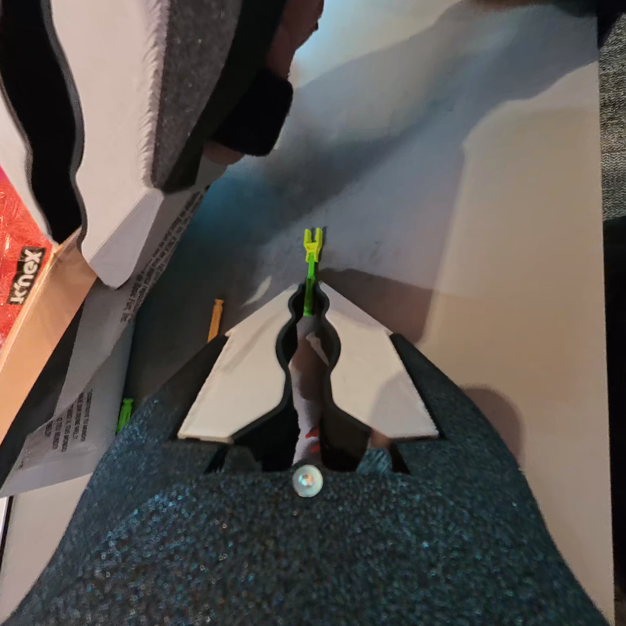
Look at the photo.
| the spot at pixel x=129, y=334 z distance from camera | 7.3 inches |
| the pale counter seen at x=508, y=305 or the tan rod seen at x=215, y=320 farther away | the tan rod |
| spatial distance the pale counter seen at x=508, y=305 to the tan rod seen at x=215, y=320 | 6.3 inches |
| camera-to-spot at pixel x=390, y=175 distance | 5.9 inches |
| camera distance the spot at pixel x=37, y=558 minus the spot at pixel x=391, y=204 | 1.7 inches |
